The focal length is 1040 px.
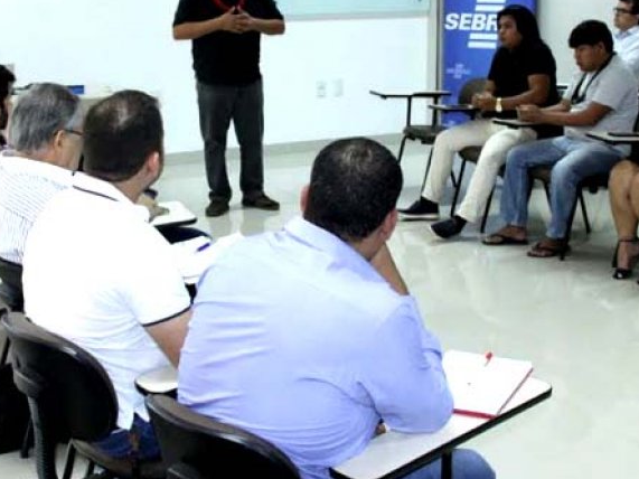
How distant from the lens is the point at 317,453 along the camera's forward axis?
6.23ft

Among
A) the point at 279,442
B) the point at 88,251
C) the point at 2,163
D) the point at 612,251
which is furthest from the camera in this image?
the point at 612,251

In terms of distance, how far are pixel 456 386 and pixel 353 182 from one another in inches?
20.3

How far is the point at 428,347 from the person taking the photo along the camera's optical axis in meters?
1.98

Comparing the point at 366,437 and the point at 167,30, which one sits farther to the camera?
the point at 167,30

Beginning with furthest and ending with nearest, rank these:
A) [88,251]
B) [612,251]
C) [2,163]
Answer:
[612,251]
[2,163]
[88,251]

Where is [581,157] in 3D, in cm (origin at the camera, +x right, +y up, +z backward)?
(134, 42, -539)

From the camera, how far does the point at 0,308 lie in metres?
4.60

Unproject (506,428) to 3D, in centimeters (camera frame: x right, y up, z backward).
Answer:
(63, -63, -352)

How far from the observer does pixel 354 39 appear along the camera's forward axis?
27.7ft

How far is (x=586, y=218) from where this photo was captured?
6.03m

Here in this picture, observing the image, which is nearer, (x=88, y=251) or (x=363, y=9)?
(x=88, y=251)

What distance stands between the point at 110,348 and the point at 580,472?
160cm

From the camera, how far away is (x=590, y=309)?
15.5 ft

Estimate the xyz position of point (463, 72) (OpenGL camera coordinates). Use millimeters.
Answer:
(1152, 1337, -8345)

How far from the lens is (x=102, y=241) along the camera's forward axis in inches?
90.1

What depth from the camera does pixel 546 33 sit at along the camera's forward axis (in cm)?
794

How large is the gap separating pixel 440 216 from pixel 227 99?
1495mm

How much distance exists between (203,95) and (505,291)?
245 centimetres

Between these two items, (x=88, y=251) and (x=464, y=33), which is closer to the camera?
(x=88, y=251)

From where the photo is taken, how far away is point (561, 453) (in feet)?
11.0

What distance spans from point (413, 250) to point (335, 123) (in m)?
3.03

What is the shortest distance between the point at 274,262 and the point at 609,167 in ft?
12.7
